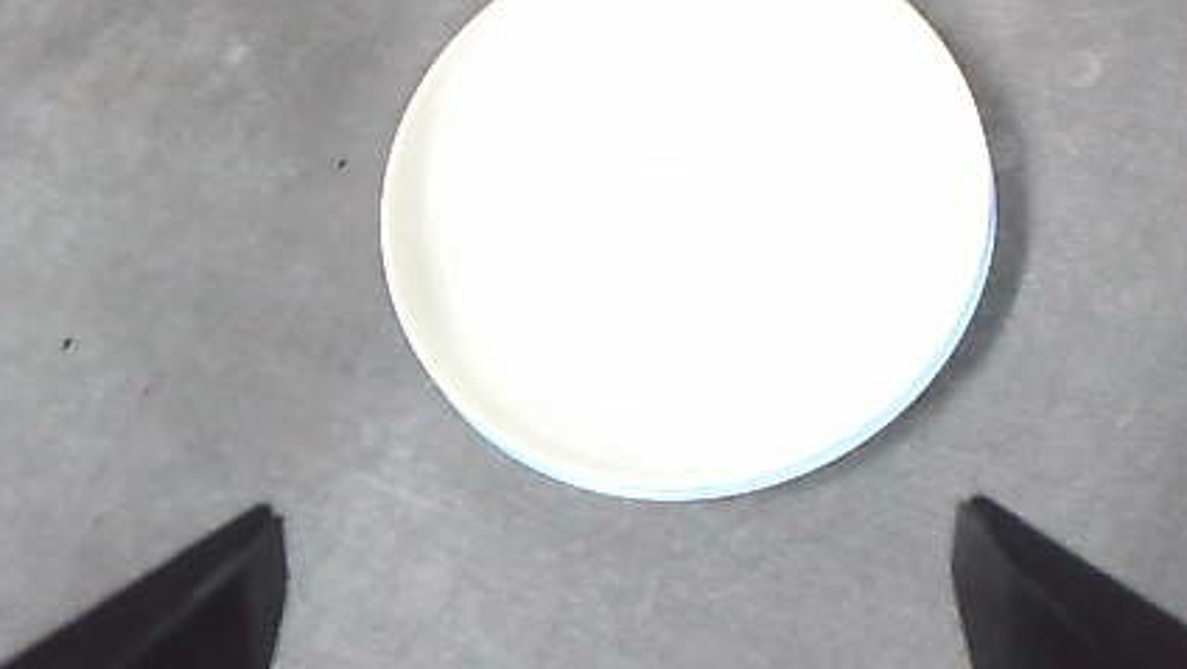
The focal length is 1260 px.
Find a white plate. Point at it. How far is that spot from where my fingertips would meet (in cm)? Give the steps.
Where the fingertips would meet: at (628, 542), depth ~ 12.3 cm
White plate: at (690, 211), depth ~ 44.1 cm
Ahead = object depth - fingertip depth = 44.1 - 12.3 = 31.8 cm
Right of the fingertips ~ 2.4 cm
Down from the fingertips ~ -4.0 cm
Total distance = sqrt(ahead**2 + right**2 + down**2) = sqrt(31.8**2 + 2.4**2 + (-4.0)**2) = 32.1 cm
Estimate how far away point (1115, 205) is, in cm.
41.4
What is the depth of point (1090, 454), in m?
0.379
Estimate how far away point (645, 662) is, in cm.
37.9
